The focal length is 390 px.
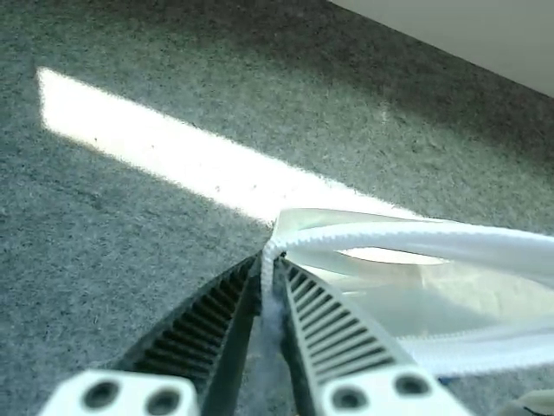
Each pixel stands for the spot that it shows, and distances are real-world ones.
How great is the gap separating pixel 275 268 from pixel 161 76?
0.243m

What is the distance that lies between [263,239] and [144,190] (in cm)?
9.4

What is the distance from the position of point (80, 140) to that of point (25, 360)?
147 mm

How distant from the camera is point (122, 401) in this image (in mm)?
71

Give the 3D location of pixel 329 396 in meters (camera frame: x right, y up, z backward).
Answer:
(0.010, -0.035, -0.073)

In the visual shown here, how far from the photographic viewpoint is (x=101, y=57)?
1.018 feet

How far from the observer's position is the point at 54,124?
0.281 metres

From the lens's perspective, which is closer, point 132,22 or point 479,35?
point 132,22

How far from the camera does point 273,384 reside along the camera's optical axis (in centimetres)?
25.9

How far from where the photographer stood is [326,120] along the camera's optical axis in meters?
0.349

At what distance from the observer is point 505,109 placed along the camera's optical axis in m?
0.416

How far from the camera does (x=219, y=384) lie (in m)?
0.087

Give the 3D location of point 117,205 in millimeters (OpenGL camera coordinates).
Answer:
(-111, 0, -273)

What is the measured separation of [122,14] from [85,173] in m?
0.149

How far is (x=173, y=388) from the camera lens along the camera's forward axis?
0.244 feet

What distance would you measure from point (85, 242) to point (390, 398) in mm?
239

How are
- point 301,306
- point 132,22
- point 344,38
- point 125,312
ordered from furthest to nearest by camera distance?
point 344,38 → point 132,22 → point 125,312 → point 301,306

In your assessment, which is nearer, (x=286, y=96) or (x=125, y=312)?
(x=125, y=312)

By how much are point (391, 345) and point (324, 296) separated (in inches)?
1.03

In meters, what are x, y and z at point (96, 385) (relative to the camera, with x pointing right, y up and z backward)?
(-0.034, -0.034, -0.074)

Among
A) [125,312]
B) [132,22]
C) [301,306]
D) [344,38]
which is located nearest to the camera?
[301,306]

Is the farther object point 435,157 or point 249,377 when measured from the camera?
point 435,157

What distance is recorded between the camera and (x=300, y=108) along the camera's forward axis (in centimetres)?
34.5
